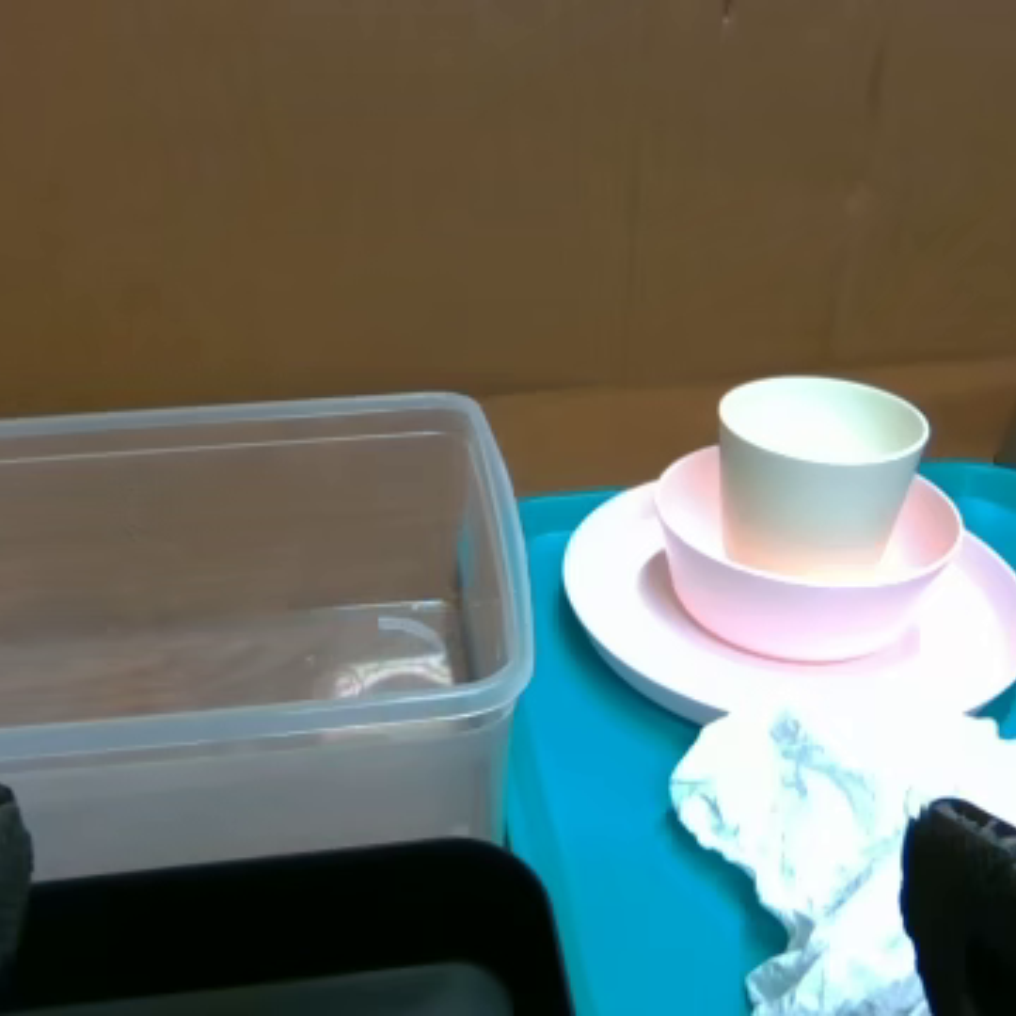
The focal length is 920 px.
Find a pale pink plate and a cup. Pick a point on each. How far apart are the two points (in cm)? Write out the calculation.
Pale pink plate: at (960, 653), depth ≈ 34.4 cm
Cup: at (822, 438), depth ≈ 35.8 cm
Difference in the image plane ≈ 9.5 cm
Depth difference = 35.8 − 34.4 = 1.4 cm
Straight-line distance = √(difference in the image plane² + depth difference²) = √(9.5² + 1.4²) = 9.6 cm
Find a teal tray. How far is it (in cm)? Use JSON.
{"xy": [667, 929], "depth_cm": 26.9}
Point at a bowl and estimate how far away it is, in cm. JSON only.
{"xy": [817, 619], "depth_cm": 33.9}
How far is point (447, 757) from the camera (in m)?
0.232
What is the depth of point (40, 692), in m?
0.372
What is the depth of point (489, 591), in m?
0.289
